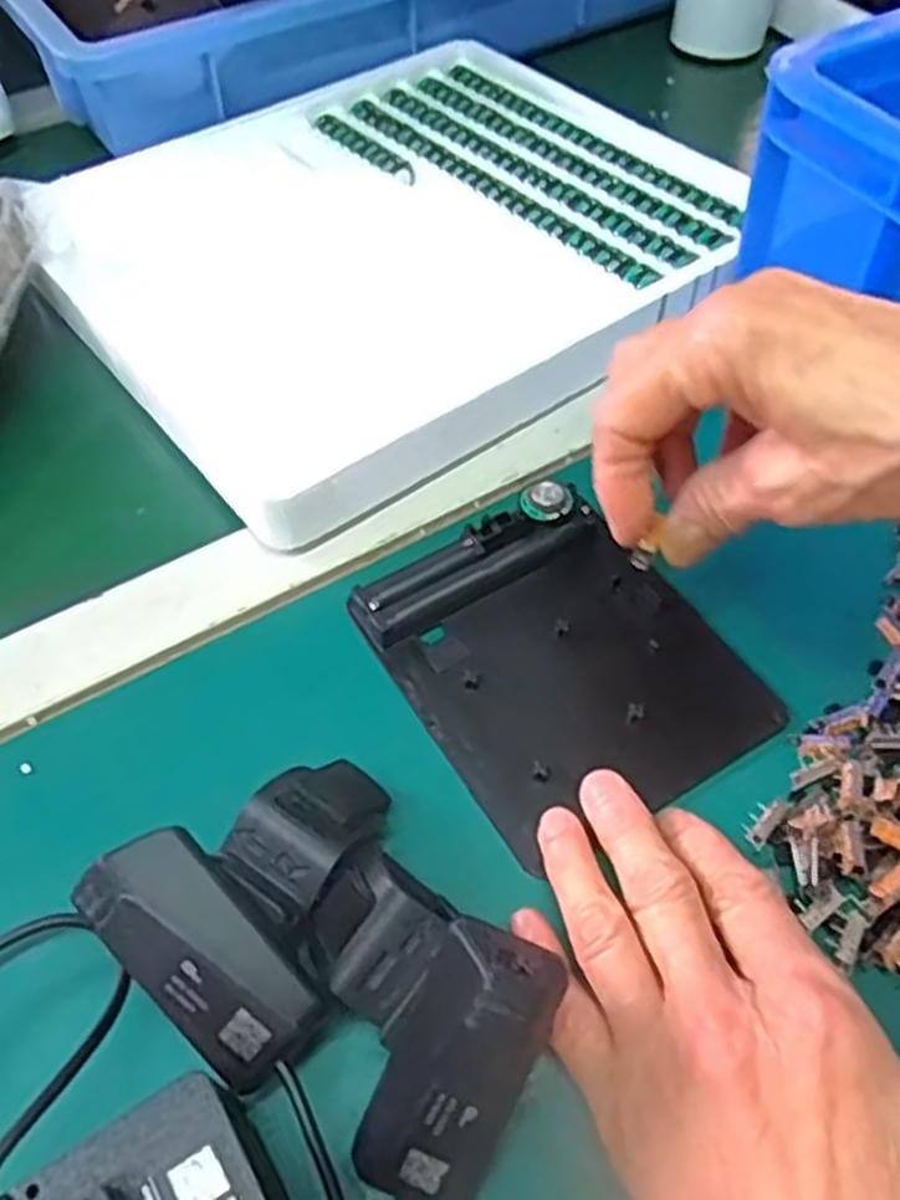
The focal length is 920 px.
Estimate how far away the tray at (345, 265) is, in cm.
47.8
